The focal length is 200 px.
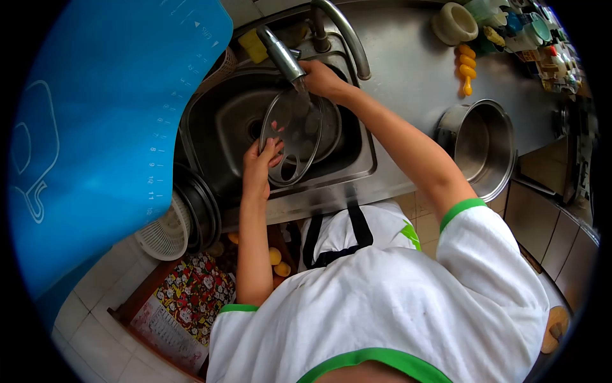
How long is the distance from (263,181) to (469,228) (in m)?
0.328

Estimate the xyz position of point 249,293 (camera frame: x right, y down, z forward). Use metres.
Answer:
(-0.105, 0.201, 0.311)

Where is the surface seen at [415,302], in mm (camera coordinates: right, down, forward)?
(103, 111, 138)

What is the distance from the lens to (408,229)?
1.235 feet

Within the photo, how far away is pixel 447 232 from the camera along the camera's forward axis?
0.182 metres

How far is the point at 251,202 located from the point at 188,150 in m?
0.367

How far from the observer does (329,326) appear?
0.161m

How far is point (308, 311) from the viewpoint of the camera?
181 mm

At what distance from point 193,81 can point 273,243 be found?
71.4 cm

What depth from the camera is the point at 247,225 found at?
33.9 centimetres

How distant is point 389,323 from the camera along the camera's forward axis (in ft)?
0.447

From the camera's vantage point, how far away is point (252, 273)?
0.323m

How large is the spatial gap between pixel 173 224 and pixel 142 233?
140 millimetres

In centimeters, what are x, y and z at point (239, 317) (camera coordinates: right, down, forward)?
(-10.4, 20.8, 24.1)

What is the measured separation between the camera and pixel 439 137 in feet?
1.107

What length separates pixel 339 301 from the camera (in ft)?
0.592
